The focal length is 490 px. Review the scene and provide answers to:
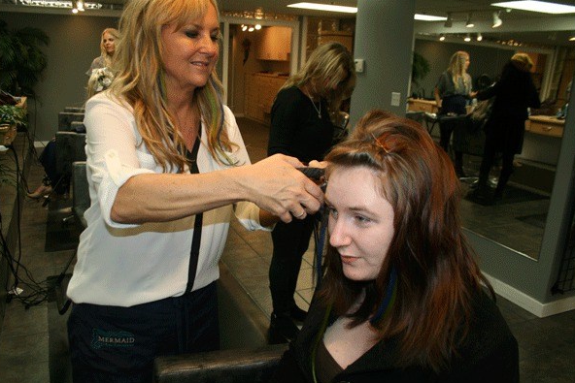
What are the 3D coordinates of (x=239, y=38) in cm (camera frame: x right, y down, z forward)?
(-126, -401, 1278)

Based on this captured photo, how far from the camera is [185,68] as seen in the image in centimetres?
114

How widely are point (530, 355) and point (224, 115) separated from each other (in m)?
2.31

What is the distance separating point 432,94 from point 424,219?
310cm

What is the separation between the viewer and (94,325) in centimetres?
119

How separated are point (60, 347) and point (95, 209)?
123 centimetres

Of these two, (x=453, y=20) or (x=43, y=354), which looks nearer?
(x=43, y=354)

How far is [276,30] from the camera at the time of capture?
1156 cm

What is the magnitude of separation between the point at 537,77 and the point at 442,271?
2.54m

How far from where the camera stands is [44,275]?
3.48 meters

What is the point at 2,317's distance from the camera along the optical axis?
9.49 ft

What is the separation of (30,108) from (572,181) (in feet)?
27.1

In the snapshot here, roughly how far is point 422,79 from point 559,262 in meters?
1.68

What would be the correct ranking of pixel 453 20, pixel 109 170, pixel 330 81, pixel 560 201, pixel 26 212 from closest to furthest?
pixel 109 170 → pixel 330 81 → pixel 560 201 → pixel 453 20 → pixel 26 212

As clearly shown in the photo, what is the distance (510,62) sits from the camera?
10.5 feet

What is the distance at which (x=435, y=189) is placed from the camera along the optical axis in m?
0.96

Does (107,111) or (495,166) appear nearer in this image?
(107,111)

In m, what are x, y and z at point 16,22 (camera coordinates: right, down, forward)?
(-4.46, -2.78, 8.02)

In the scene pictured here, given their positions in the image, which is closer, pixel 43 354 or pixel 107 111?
pixel 107 111

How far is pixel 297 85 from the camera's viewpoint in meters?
2.34

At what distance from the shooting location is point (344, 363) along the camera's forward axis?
43.2 inches

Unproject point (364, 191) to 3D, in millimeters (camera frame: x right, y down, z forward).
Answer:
(151, 0, 961)

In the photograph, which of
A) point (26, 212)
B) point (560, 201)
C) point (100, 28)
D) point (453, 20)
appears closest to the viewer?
point (560, 201)
